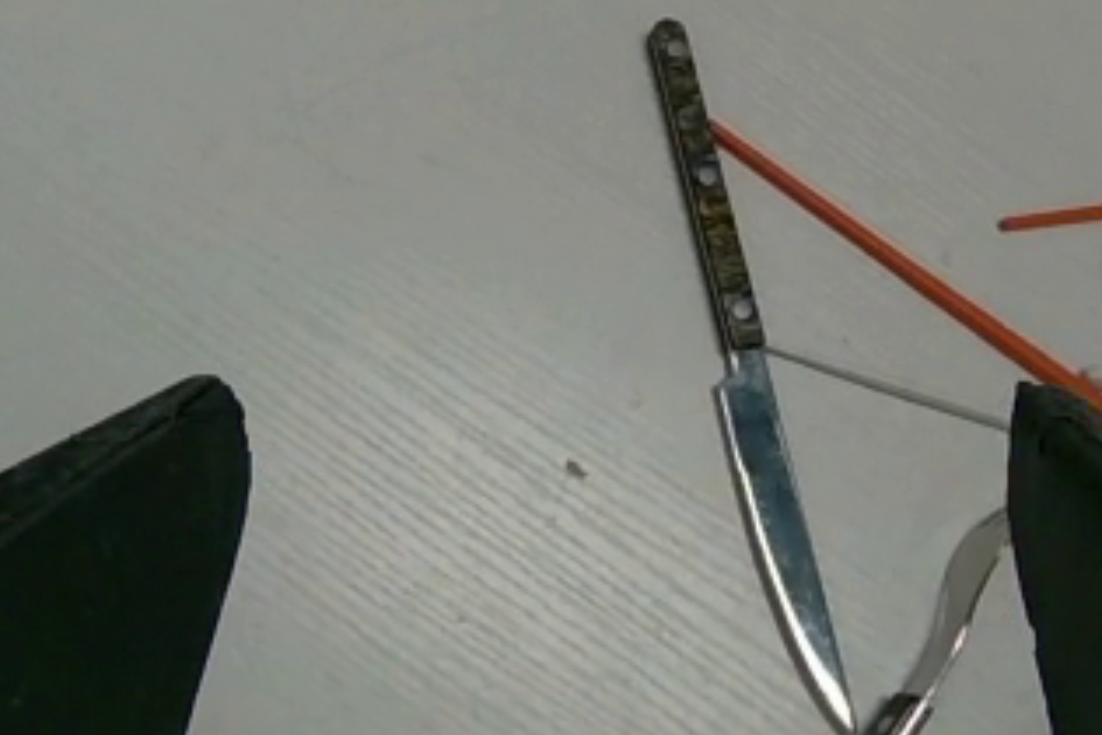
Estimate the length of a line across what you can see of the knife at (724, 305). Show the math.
Real size ≈ 22.4 cm
Edges: (658, 23), (820, 707)
Apparent size = √((820 - 658)² + (707 - 23)²) = 703 px
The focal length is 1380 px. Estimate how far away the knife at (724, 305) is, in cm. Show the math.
Distance = focal length × real size / apparent size = 1380 × 22.4 / 703 = 44.0 cm
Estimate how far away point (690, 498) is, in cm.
41.4
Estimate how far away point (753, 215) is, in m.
0.455
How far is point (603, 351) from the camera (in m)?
0.421
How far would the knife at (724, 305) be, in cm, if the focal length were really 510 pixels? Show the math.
Distance = focal length × real size / apparent size = 510 × 22.4 / 703 = 16.3 cm
